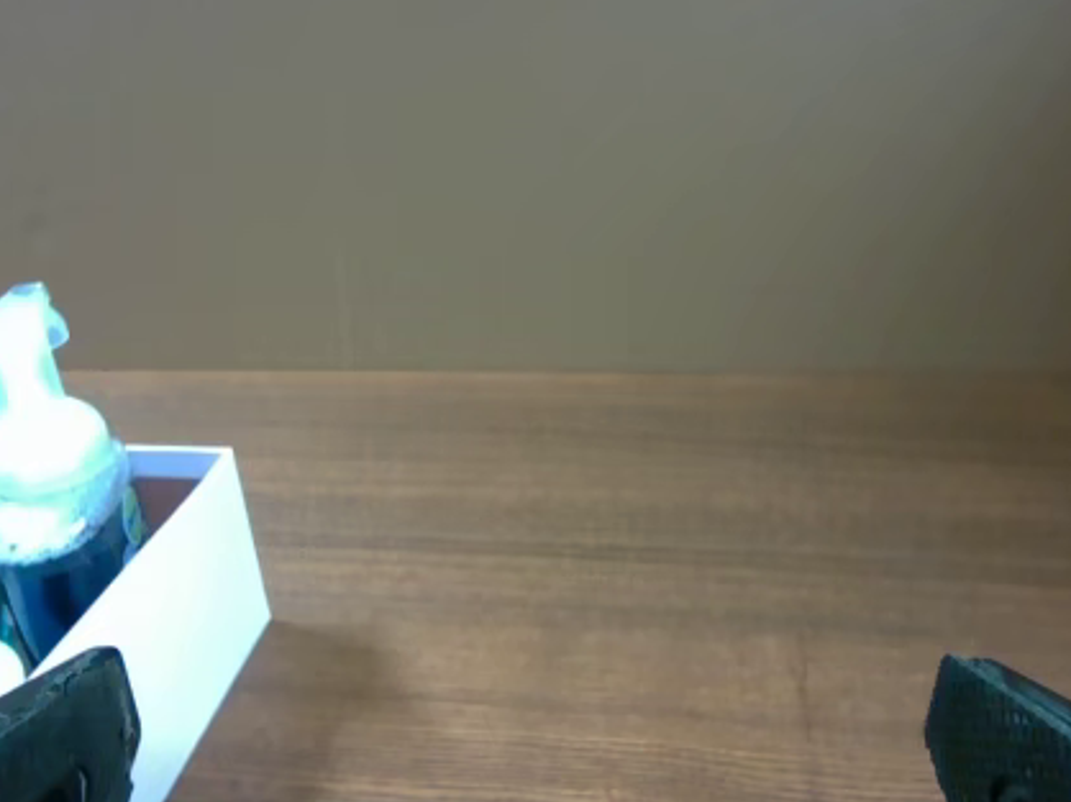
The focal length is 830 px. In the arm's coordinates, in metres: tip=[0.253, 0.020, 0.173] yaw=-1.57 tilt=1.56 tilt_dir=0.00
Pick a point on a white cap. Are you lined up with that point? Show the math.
White cap: at (44, 436)
Spot straight below the gripper: below the image
Gap right in the image ≈ -0.184 m
Gap up in the image ≈ 0.186 m
Image right, in the arm's axes = (cos(yaw), sin(yaw)) = (cos(-1.57), sin(-1.57)) = (0.001, -1.000)
Image up, in the arm's axes = (-sin(yaw), cos(yaw)) = (1.000, 0.001)
Move = gap right × image right + gap up × image up = -0.184 × (0.001, -1.000) + 0.186 × (1.000, 0.001) = (0.186, 0.184) m
Goal = tip + move = (0.253, 0.020) + (0.186, 0.184) = (0.439, 0.204) m
Distance to move = √(0.186² + 0.184²) = 0.262 m
Lined up (within 0.02 m)? 0.262 ≥ 0.02, so no
